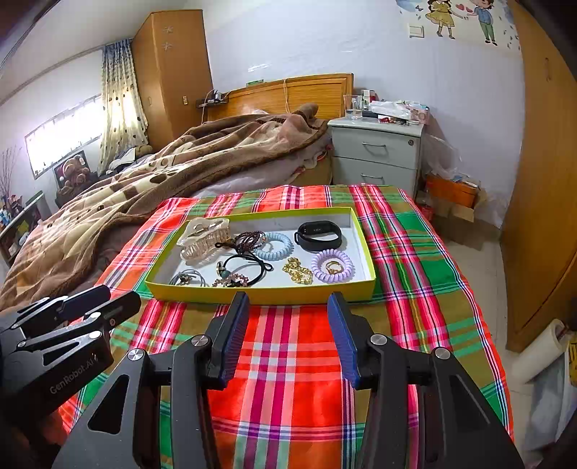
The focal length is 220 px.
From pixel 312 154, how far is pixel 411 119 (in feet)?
1.630

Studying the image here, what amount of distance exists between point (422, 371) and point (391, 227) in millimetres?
298

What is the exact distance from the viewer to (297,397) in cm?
15.8

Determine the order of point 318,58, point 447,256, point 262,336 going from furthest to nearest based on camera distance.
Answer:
point 318,58 → point 447,256 → point 262,336

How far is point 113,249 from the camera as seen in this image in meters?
0.470

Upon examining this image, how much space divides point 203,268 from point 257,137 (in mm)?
986

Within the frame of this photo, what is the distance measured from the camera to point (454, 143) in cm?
88.6

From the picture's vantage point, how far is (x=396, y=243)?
291 millimetres

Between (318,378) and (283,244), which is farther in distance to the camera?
(283,244)

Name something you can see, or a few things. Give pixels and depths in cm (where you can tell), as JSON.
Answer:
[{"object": "black band", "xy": [319, 231]}, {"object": "yellow-green tray", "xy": [260, 294], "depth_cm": 22.8}]

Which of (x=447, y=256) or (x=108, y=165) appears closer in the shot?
(x=447, y=256)

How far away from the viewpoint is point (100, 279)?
0.303m

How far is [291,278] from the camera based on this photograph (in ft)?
0.873

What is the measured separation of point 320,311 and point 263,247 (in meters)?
0.135

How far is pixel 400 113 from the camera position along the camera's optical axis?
2.628 ft

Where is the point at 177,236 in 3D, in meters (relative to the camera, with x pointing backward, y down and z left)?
(-0.334, -0.010, 0.179)

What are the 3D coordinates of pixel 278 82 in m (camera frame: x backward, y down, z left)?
(-1.274, -1.129, 0.062)

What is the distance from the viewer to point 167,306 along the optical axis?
250 millimetres
